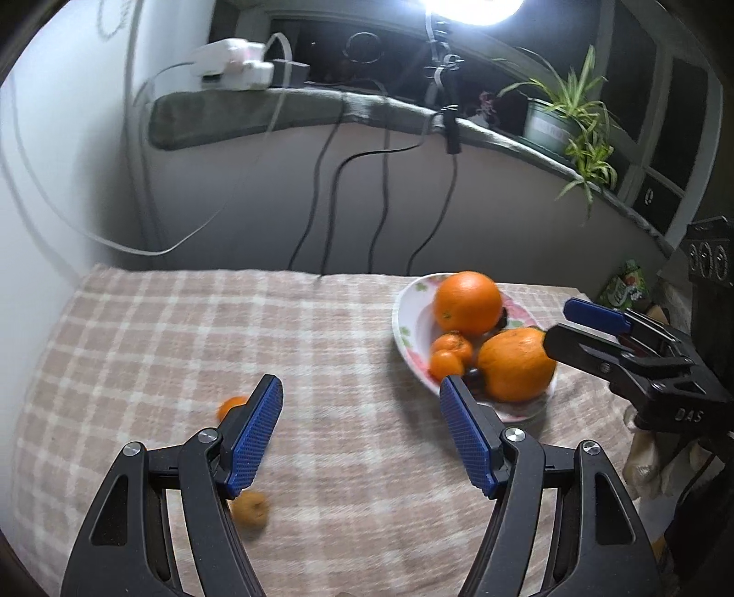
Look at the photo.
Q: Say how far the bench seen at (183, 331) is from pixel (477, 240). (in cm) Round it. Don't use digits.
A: forty-eight centimetres
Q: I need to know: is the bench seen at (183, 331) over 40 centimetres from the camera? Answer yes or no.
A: no
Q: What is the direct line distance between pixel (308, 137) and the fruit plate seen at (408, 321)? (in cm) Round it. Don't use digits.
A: twenty-eight centimetres
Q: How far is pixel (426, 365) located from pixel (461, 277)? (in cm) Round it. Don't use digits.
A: nine centimetres
